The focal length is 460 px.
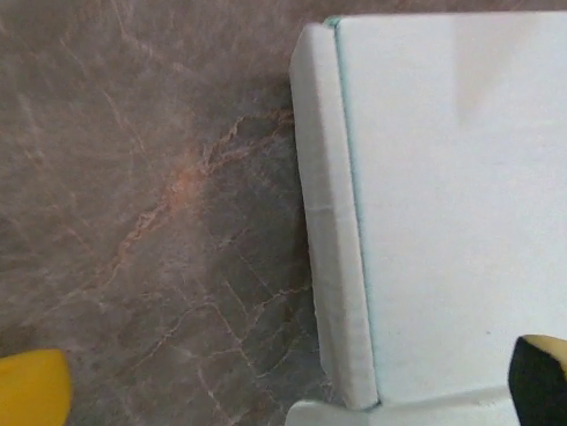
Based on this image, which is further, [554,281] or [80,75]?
[554,281]

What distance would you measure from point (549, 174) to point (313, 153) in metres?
0.074

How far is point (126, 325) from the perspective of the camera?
4.76 inches

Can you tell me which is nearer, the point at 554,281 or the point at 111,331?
the point at 111,331

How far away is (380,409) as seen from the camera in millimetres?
121

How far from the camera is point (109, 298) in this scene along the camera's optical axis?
0.119m

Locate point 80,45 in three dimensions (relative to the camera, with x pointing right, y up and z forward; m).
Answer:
(-0.053, 0.044, 0.117)

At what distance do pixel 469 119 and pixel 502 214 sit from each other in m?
0.030

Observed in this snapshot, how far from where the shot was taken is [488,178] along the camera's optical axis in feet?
0.432

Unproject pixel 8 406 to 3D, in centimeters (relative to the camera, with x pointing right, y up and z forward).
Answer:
(-4.4, -3.1, 7.4)

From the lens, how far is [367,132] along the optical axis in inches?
4.73

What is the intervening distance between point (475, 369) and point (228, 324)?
71 mm

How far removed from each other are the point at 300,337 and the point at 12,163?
0.101 metres

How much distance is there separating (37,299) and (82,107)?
4.9cm

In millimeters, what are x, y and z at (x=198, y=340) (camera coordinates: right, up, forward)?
(-25, -37, 133)

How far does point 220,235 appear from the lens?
0.456 feet

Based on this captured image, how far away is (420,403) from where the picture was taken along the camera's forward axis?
0.124 m

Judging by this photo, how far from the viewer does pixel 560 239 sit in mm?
142

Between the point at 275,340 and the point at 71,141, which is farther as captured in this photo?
the point at 275,340

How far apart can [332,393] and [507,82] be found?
11.7 cm

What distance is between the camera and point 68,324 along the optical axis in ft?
0.370
